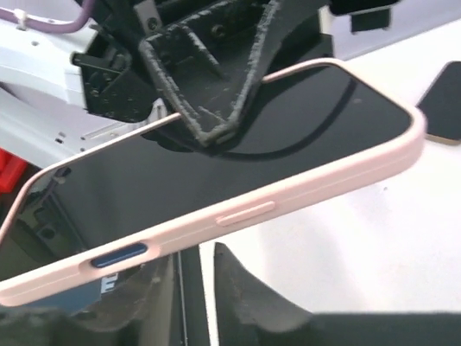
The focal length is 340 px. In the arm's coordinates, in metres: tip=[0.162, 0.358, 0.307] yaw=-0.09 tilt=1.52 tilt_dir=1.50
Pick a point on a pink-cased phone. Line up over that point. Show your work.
Pink-cased phone: pixel (376, 163)
Spot straight below the gripper: (192, 251)
Gap right in the picture ~ 0.071 m
Gap up in the picture ~ -0.007 m (as if seen from straight overhead; perspective puts the point's pixel above the landing spot)
Picture right, in the arm's axes = (cos(yaw), sin(yaw)) = (cos(-0.09), sin(-0.09)) = (0.996, -0.090)
Picture up, in the arm's axes = (-sin(yaw), cos(yaw)) = (0.090, 0.996)
Move = gap right * picture right + gap up * picture up = 0.071 * (0.996, -0.090) + (-0.007) * (0.090, 0.996) = (0.070, -0.013) m
New position = tip + move = (0.162, 0.358) + (0.070, -0.013) = (0.232, 0.345) m
Length of the move = sqrt(0.070**2 + (-0.013)**2) = 0.071 m
Lined up to begin with (within 0.02 m)? 0.071 >= 0.02, so no
